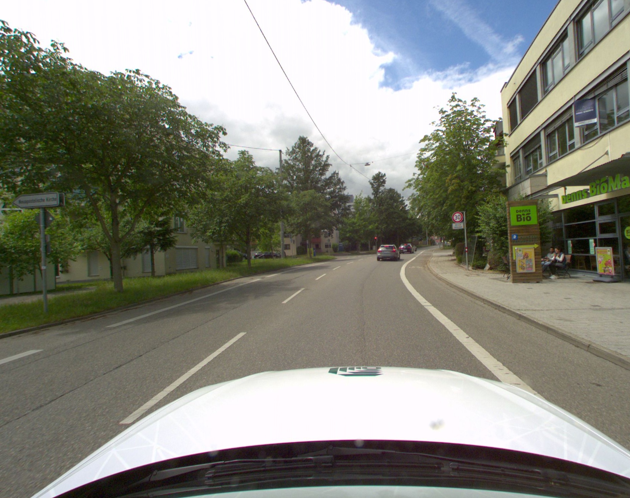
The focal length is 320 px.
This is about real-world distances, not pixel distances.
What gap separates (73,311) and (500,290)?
12.3 m

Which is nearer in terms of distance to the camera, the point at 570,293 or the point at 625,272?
the point at 570,293

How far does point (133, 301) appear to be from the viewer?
36.4 feet

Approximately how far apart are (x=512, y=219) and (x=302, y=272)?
12429mm

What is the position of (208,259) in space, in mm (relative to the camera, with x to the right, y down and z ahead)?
(-10848, 1032, 35119)

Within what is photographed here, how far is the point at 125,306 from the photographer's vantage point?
10.6 m

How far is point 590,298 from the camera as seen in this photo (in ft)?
24.1

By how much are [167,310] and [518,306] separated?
9.05 meters

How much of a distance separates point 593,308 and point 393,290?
213 inches

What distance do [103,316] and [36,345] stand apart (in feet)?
9.57

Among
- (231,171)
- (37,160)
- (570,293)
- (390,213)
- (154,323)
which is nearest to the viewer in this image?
(154,323)

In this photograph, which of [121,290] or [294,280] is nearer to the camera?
[121,290]

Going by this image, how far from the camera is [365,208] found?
195ft

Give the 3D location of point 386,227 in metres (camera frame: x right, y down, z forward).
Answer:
(16.21, -4.61, 69.45)

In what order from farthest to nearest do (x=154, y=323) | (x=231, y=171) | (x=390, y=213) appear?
1. (x=390, y=213)
2. (x=231, y=171)
3. (x=154, y=323)

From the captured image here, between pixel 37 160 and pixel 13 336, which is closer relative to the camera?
pixel 13 336

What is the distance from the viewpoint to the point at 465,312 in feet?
22.8

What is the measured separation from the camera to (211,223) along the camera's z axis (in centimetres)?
2129

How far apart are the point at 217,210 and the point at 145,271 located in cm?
1038

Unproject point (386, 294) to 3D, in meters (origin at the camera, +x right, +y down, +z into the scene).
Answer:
(2.31, 1.41, 9.98)

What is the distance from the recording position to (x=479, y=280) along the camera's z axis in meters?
12.2

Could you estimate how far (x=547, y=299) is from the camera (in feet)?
25.4

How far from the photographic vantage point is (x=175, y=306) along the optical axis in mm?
10077
